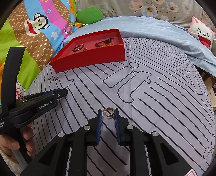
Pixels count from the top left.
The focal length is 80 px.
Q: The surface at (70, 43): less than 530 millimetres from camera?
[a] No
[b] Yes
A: b
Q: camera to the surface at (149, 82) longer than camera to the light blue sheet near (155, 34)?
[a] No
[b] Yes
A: a
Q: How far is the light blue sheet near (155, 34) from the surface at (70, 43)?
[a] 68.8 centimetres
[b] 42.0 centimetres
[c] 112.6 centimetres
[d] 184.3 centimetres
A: b
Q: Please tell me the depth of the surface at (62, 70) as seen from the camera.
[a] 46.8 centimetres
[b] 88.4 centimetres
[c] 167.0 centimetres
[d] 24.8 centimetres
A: d
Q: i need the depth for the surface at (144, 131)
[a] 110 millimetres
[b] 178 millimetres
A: a
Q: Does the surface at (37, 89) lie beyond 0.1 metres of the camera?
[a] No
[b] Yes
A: b
